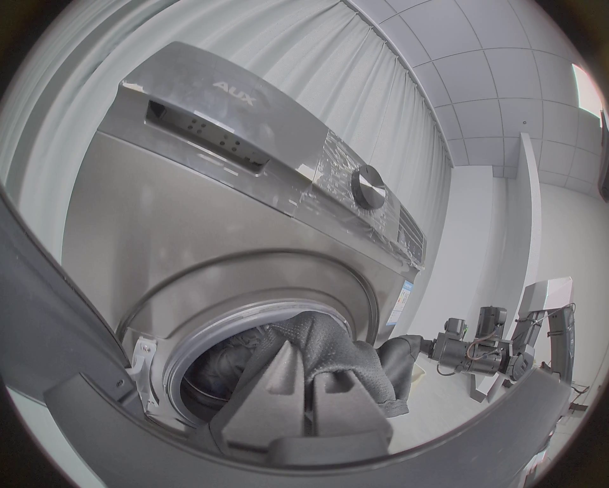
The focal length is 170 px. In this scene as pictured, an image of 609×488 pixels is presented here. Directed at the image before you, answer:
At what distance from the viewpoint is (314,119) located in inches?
6.43

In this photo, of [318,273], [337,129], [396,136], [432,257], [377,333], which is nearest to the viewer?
[318,273]

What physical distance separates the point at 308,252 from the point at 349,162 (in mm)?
124

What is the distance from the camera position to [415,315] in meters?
2.00

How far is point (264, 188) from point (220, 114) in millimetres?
77

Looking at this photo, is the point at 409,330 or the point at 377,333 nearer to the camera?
the point at 377,333

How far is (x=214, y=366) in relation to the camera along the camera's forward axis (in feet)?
1.01

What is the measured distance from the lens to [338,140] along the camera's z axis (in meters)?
0.18

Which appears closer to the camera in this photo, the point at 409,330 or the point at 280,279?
the point at 280,279

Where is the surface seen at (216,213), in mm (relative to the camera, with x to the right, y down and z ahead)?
(-75, -26, 131)

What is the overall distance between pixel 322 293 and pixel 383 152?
3.939 ft

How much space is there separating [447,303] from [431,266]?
0.57 metres

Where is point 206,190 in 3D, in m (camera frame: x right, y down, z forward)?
(-0.081, -0.045, 0.123)

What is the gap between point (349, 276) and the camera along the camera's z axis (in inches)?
9.19

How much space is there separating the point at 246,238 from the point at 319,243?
8.2cm

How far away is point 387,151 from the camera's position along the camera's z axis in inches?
40.44

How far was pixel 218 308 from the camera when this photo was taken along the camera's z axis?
153mm

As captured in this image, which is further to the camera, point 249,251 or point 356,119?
point 356,119

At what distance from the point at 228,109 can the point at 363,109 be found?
1174 millimetres

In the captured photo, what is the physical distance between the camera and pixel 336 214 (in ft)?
0.62

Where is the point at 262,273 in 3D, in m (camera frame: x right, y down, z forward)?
(-0.043, 0.032, 0.170)

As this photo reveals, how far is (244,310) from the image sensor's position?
0.549 ft

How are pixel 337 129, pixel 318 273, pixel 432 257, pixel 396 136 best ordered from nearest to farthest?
pixel 318 273 < pixel 337 129 < pixel 396 136 < pixel 432 257
